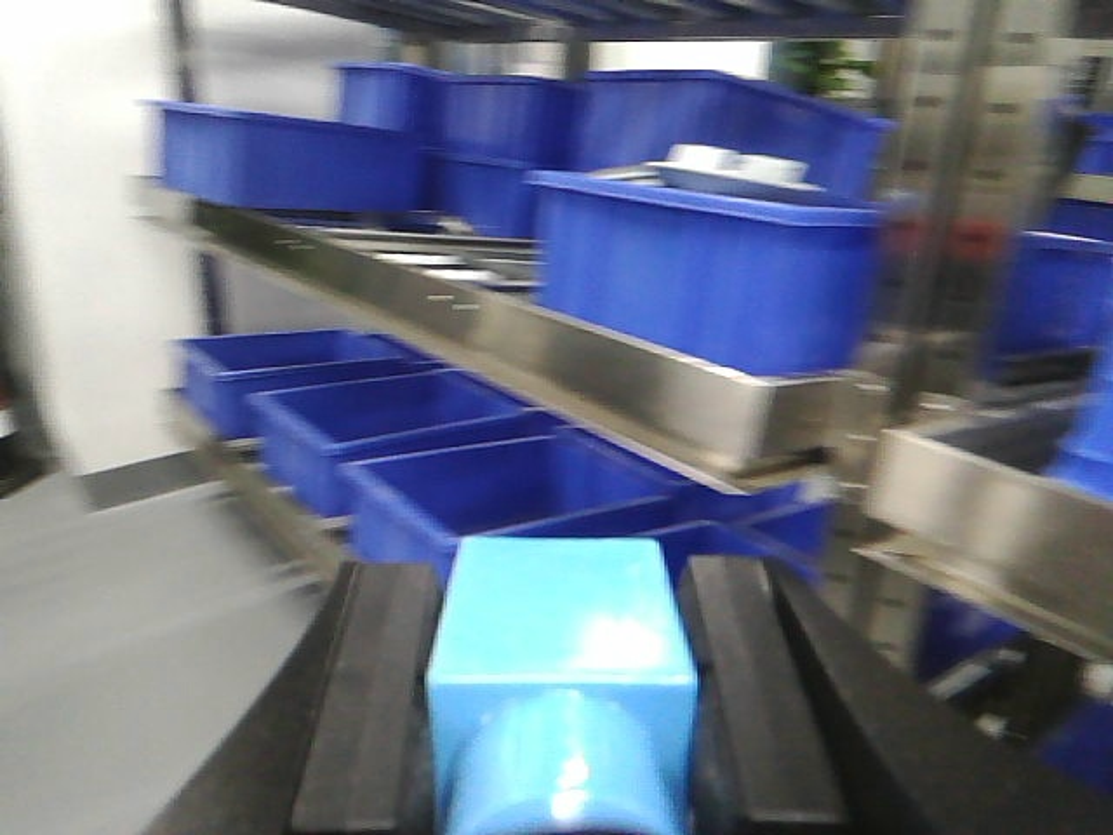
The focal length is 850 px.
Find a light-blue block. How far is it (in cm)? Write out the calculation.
Position in the image: (562, 679)
Opposite edges: (428, 686), (696, 686)
Size in the image = 696 - 428 = 268 px
Actual size ≈ 2.8 cm
Distance from the camera = focal length × actual size / size in the image = 850 × 2.8 / 268 = 8.9 cm
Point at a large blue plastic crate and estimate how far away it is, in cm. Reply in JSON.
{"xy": [752, 286], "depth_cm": 76.7}
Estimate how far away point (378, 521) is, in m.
1.418
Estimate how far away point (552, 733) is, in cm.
8.7
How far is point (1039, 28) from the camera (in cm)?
68.7
